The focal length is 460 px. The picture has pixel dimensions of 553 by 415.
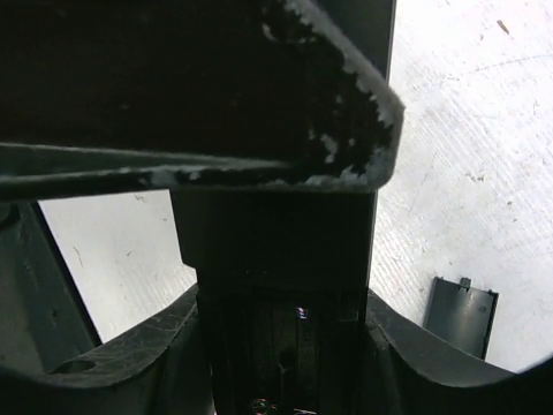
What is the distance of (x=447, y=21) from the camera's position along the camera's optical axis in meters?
0.322

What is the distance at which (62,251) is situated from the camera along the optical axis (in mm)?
315

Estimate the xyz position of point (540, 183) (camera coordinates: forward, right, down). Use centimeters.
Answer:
(28.4, 16.9, -1.5)

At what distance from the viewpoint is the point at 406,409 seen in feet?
0.228

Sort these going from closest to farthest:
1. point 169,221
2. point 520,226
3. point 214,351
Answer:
point 214,351
point 520,226
point 169,221

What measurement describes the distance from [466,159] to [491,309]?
0.320 ft

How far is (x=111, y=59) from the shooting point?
51 mm

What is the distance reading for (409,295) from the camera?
10.92 inches

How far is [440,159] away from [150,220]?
19.9cm

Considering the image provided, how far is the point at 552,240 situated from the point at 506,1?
0.172 meters

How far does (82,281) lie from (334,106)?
29.7 cm

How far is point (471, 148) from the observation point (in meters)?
0.296

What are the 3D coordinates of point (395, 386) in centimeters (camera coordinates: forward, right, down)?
(7.6, 2.1, 3.1)

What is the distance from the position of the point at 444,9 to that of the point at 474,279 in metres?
0.192

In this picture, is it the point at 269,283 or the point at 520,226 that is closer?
the point at 269,283

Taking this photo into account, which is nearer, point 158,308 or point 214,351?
point 214,351

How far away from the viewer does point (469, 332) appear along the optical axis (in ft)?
0.864

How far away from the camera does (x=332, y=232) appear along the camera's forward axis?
0.283ft

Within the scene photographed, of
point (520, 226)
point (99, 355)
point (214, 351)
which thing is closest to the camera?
point (99, 355)

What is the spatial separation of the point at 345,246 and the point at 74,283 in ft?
0.891

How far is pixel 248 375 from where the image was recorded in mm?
108

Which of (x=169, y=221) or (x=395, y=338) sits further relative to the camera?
(x=169, y=221)

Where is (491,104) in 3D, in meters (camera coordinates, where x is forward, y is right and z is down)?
(0.302, 0.144, -0.069)
